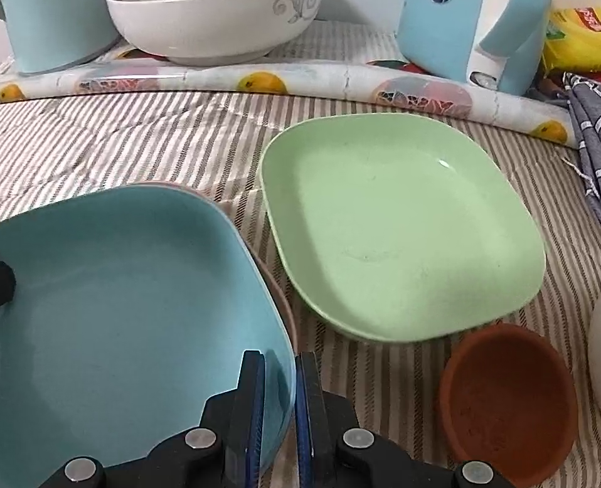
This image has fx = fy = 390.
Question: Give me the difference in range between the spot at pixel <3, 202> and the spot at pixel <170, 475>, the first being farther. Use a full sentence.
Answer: The spot at pixel <3, 202> sits deeper in the scene than the spot at pixel <170, 475>, by 0.150m.

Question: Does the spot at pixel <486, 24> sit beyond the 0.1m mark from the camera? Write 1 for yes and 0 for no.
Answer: 1

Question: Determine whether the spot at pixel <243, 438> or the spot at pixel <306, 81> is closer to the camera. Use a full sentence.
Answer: Of the spot at pixel <243, 438> and the spot at pixel <306, 81>, the shallower in depth is the spot at pixel <243, 438>.

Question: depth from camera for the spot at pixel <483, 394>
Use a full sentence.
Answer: The camera sees the spot at pixel <483, 394> at a depth of 0.148m.

